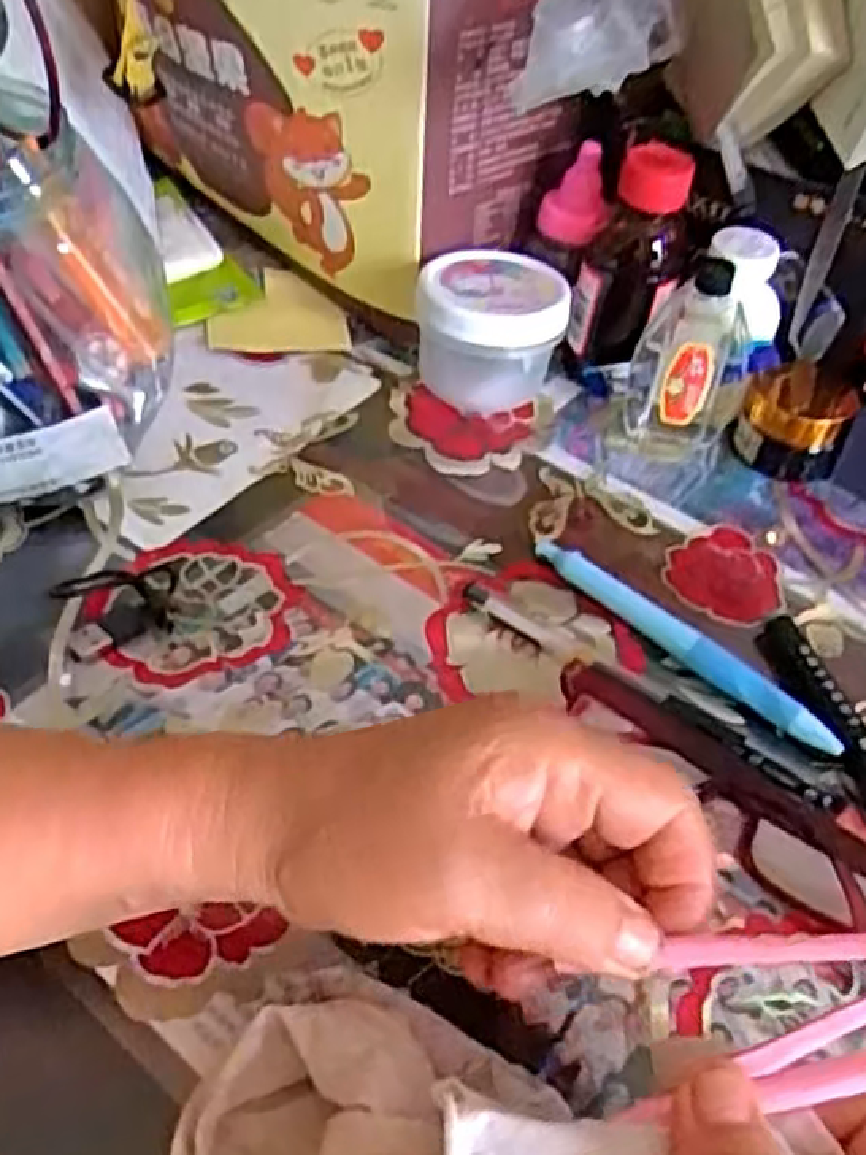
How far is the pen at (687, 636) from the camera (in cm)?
39.9
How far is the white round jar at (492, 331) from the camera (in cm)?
49.4
